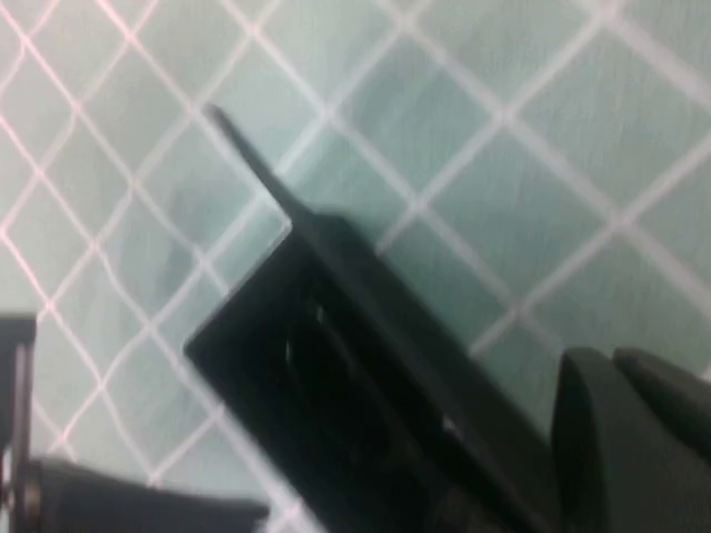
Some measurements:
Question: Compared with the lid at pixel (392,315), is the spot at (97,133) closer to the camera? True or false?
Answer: False

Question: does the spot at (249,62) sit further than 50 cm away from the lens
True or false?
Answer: False

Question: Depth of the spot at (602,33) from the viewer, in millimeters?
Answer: 216 mm

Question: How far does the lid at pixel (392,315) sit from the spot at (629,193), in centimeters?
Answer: 8 cm

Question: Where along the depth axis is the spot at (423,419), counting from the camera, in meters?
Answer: 0.21 m

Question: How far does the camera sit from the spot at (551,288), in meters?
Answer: 0.22 m

